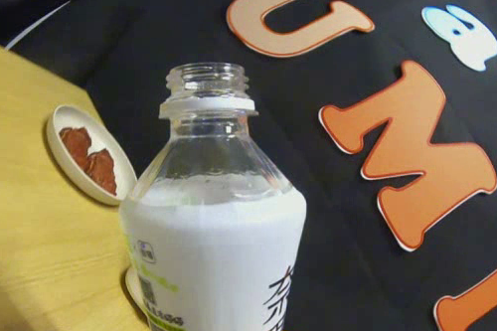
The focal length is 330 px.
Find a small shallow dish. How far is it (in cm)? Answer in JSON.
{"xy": [88, 153], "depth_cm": 55.7}
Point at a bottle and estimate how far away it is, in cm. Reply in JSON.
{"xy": [215, 269], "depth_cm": 8.2}
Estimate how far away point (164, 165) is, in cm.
9.2
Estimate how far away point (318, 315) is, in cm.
55.5
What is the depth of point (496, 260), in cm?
48.2
